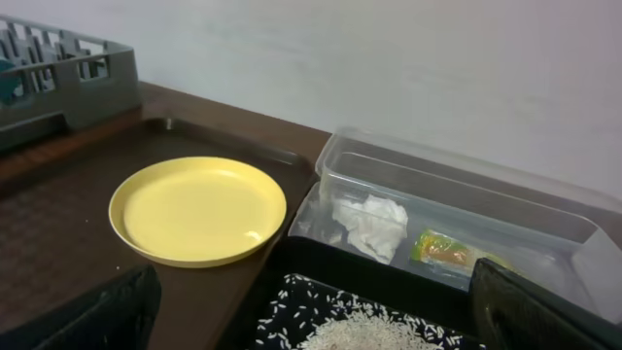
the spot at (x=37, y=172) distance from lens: 37.6 centimeters
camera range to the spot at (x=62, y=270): 27.1 centimeters
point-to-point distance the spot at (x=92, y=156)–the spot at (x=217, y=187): 18.1 centimeters
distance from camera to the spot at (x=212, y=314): 25.8 centimeters
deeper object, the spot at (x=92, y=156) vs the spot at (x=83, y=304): the spot at (x=92, y=156)
